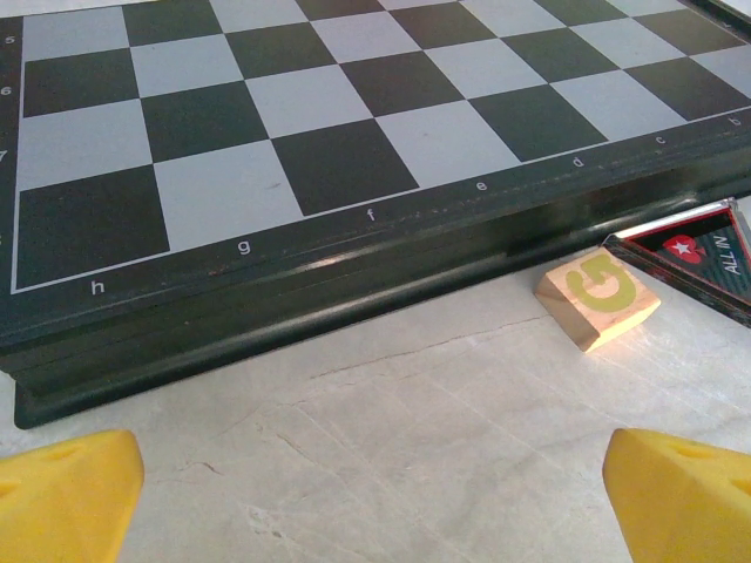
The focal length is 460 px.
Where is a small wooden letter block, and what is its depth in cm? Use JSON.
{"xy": [593, 296], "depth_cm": 16.2}
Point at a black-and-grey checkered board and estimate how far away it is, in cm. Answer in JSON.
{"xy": [189, 123], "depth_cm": 16.5}
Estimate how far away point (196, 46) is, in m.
0.197
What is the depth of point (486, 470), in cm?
13.9
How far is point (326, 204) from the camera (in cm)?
14.4
